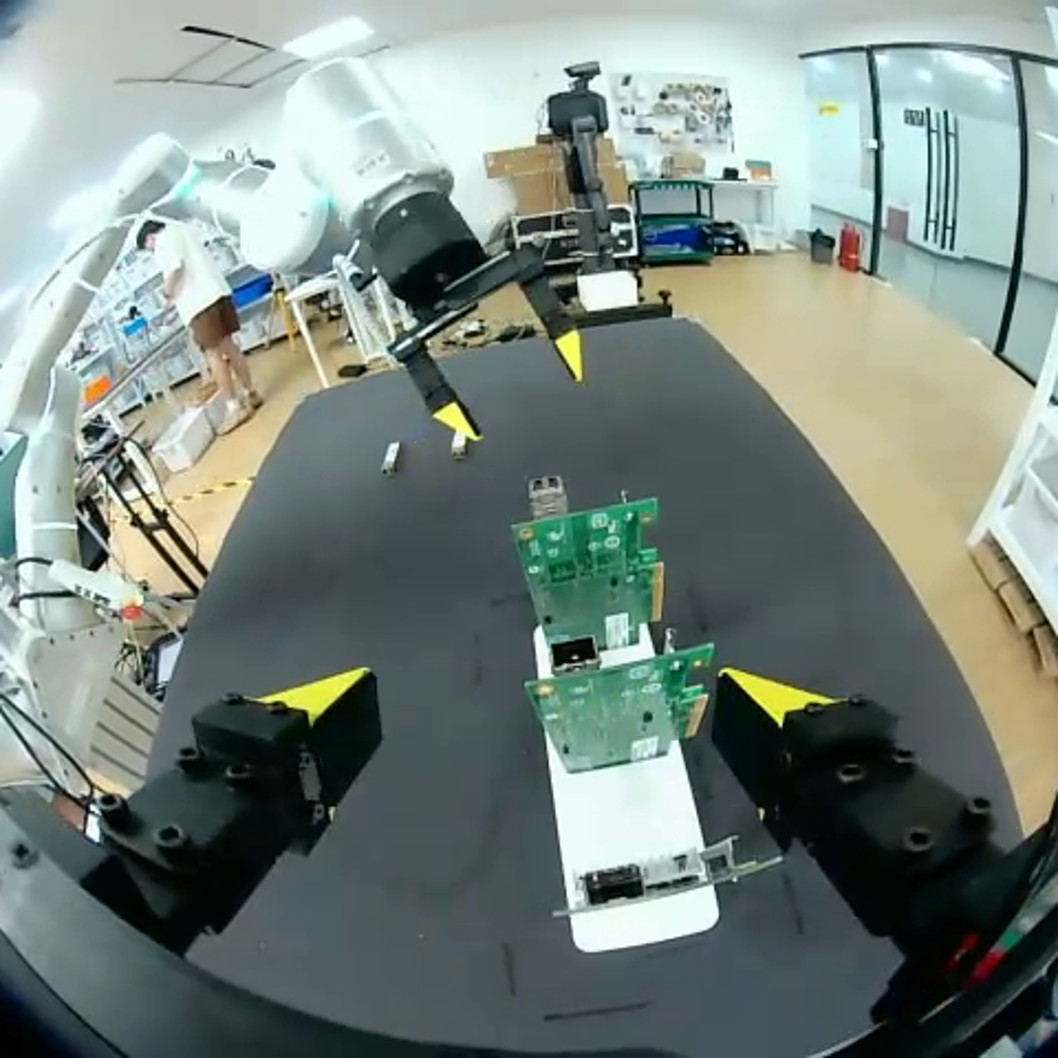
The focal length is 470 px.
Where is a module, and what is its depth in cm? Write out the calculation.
Pixel: (589, 563)
Opposite edges: (531, 592), (661, 567)
Span in pixels = √((661 − 531)² + (592 − 567)²) = 132 px
Actual span ≈ 6.8 cm
Depth = focal length × actual span / span in pixels = 470 × 6.8 / 132 = 24.2 cm
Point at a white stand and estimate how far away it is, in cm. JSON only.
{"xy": [624, 814], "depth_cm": 22.7}
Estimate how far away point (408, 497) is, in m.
0.465
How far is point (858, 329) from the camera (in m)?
2.292
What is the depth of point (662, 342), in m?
0.646
